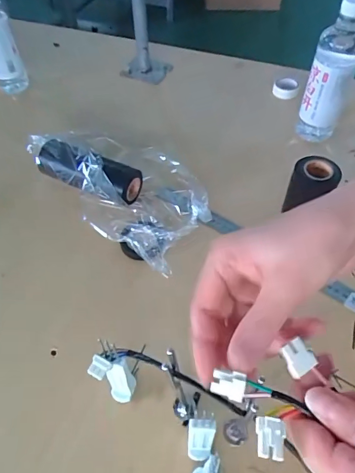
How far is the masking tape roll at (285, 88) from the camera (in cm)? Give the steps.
Edges: (272, 88), (298, 88)
Actual span: about 5.3 cm
Apparent span = 298 - 272 = 26 px
Focal length: about 390 px
Depth = focal length * actual span / apparent span = 390 * 5.3 / 26 = 79.5 cm
